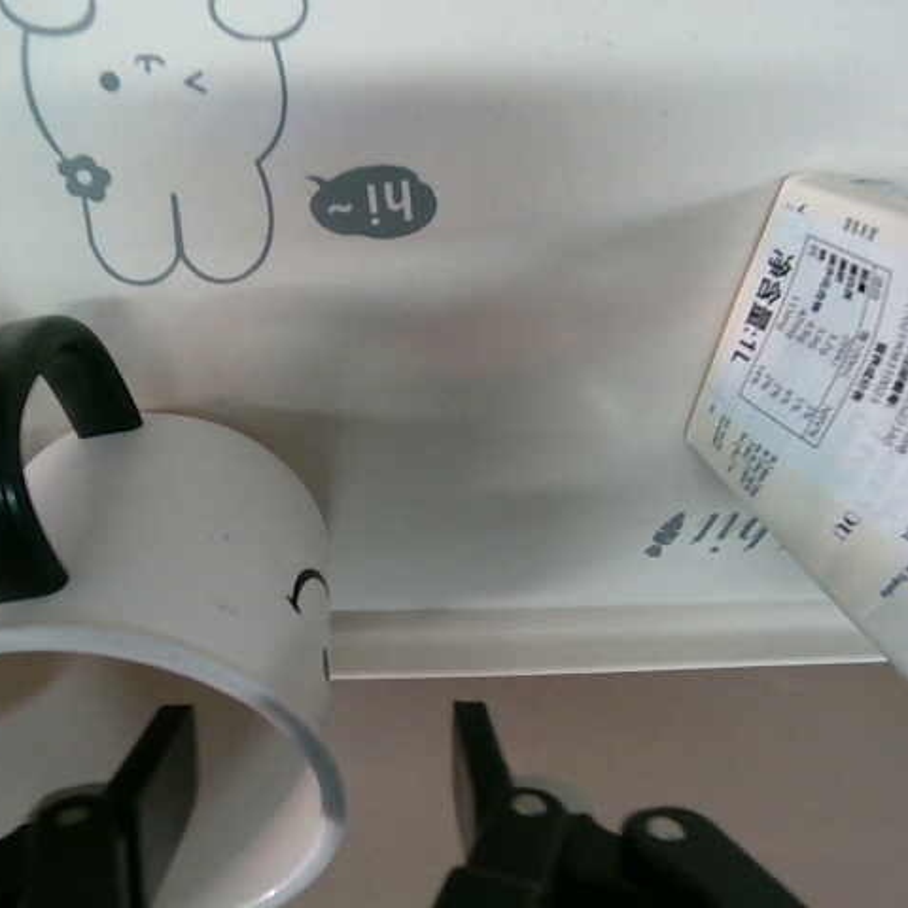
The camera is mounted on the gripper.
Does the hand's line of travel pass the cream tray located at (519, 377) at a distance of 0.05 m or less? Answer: no
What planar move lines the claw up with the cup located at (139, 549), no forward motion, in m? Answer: left: 0.033 m; up: 0.048 m
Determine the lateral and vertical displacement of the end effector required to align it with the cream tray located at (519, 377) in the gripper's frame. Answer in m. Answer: right: 0.049 m; up: 0.082 m
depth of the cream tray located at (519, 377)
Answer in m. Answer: around 0.190 m
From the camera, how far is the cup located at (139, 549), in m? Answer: around 0.136 m
